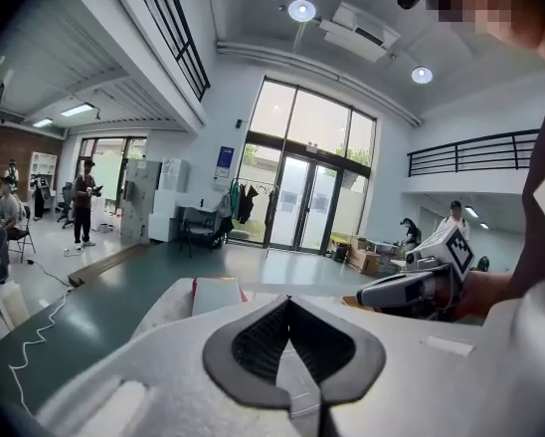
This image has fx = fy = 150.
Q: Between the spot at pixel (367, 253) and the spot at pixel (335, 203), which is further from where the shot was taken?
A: The spot at pixel (335, 203).
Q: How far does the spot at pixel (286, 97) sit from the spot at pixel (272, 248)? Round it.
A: Approximately 4.0 m.
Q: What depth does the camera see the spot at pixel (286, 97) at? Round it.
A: Approximately 3.4 m.
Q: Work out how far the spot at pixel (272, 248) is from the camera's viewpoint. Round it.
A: Approximately 3.7 m.
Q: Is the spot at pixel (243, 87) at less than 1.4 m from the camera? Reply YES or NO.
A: NO.
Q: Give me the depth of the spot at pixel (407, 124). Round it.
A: Approximately 3.4 m.
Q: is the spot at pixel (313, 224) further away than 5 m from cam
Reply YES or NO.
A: NO.
